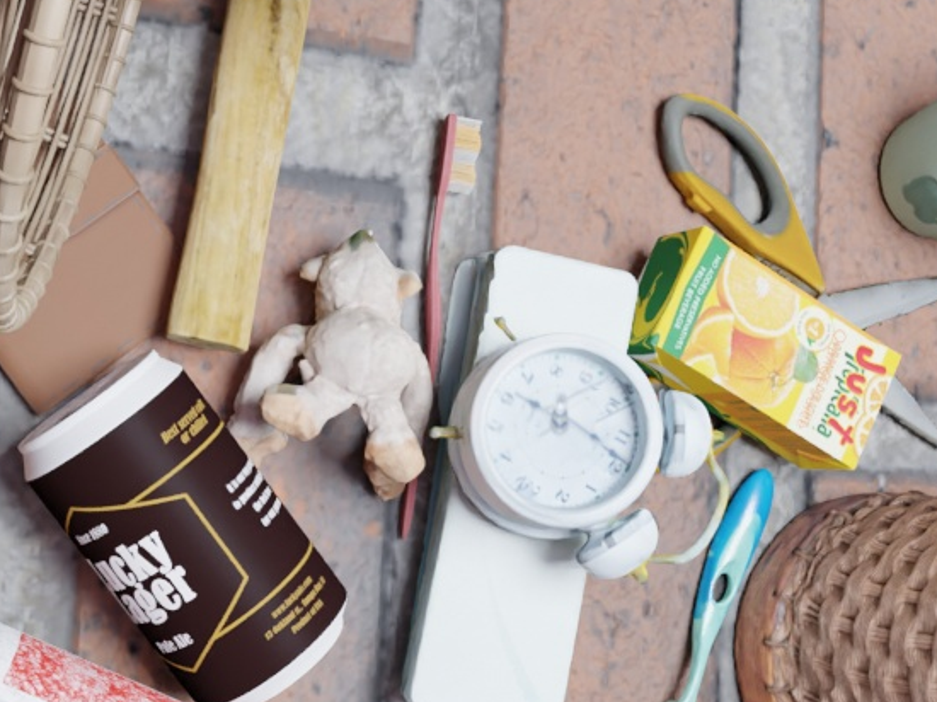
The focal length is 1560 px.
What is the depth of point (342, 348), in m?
0.595
